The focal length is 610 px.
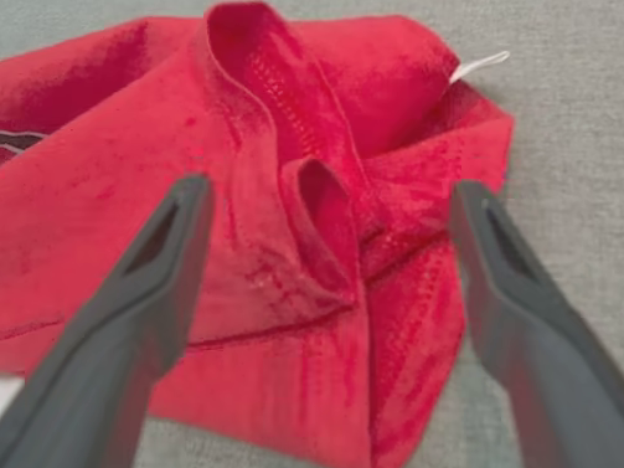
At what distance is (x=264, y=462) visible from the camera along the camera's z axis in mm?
157

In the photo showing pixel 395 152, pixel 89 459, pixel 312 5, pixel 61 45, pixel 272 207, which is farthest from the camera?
pixel 312 5

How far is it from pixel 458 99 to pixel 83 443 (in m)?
0.152

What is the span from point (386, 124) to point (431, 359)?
6.5 centimetres

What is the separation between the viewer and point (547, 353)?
0.246 feet

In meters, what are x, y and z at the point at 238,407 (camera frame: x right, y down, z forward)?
(-0.018, 0.042, 0.155)

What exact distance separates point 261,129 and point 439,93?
58 millimetres

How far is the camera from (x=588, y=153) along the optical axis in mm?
183

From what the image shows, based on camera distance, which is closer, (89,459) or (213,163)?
(89,459)

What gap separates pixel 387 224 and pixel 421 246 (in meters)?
0.012

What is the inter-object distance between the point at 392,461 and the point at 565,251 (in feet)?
0.237

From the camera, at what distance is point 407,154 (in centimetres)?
16.5

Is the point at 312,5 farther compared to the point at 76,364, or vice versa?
the point at 312,5

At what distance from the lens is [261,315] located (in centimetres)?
15.2

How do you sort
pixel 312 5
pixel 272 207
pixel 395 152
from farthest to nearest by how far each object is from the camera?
pixel 312 5 > pixel 395 152 > pixel 272 207

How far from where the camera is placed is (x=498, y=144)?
162 millimetres

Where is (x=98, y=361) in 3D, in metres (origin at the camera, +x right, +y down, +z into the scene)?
(-0.025, 0.015, 0.075)

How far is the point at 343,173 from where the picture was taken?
0.502 ft

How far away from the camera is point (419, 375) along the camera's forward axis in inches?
6.03

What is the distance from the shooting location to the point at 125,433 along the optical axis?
75mm

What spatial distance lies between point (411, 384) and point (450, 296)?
0.024m

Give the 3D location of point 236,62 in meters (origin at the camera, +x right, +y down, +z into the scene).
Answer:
(-0.020, -0.045, 0.157)

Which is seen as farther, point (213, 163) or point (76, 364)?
point (213, 163)
